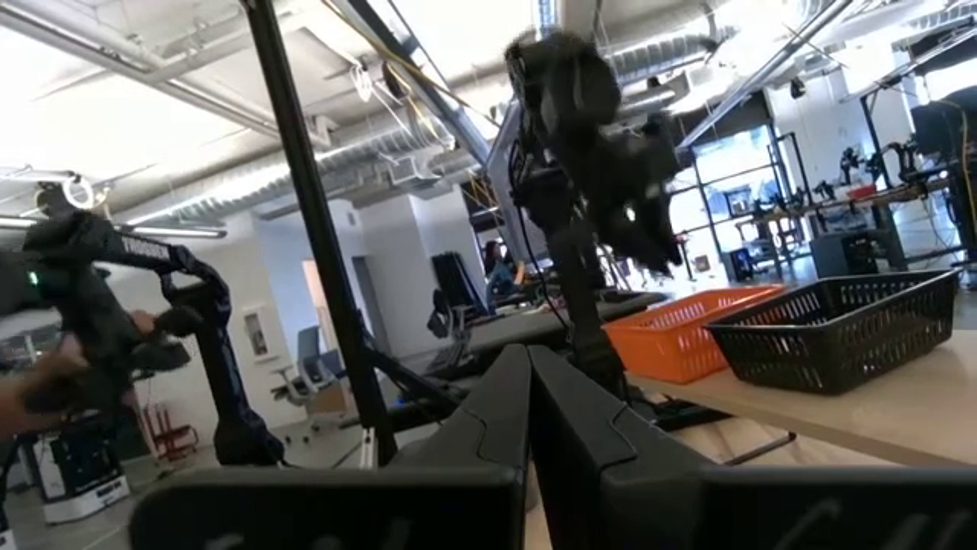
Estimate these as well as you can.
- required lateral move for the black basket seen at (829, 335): right
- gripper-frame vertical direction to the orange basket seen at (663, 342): down
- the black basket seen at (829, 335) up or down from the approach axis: down
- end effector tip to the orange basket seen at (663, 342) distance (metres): 0.402
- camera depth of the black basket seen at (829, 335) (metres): 0.325
